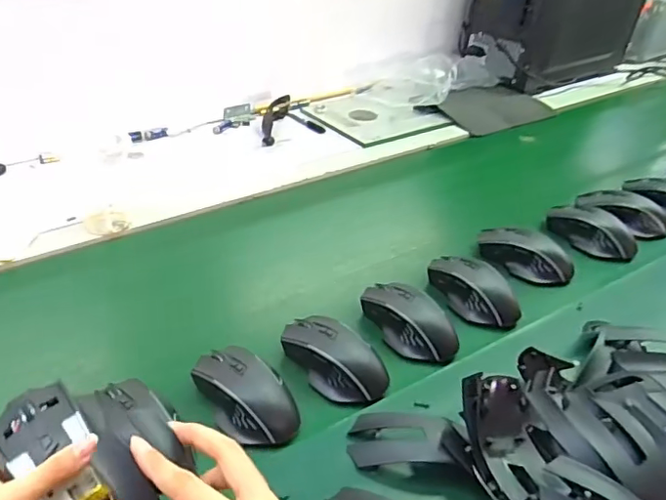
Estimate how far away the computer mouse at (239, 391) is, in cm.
51.0
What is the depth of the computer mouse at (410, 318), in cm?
59.7
